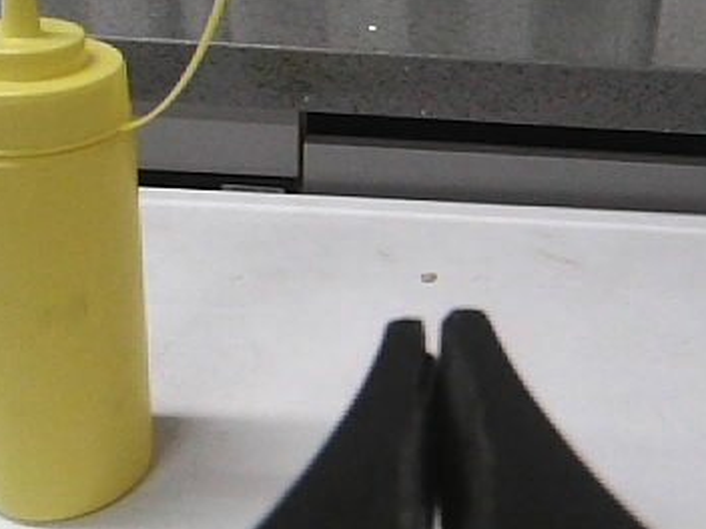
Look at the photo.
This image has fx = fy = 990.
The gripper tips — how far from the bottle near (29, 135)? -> Close to 220 mm.
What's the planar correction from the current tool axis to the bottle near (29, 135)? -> The gripper should go 124 mm to the left and 37 mm down.
